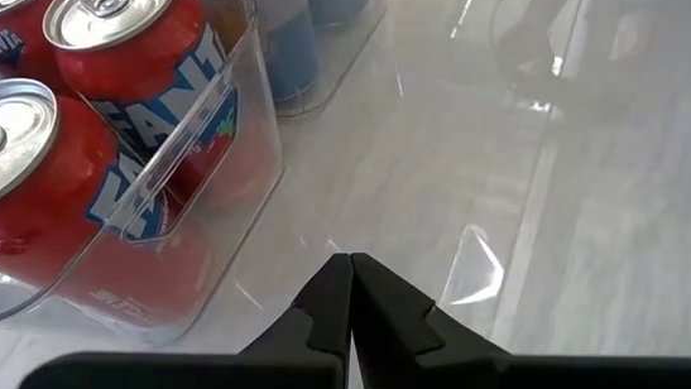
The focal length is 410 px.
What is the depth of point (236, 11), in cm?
19.7
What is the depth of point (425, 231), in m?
0.221
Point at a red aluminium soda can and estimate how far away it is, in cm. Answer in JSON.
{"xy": [24, 168], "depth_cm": 12.1}
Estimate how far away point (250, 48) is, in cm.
18.4
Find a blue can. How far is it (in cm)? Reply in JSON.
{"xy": [296, 63], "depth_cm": 25.3}
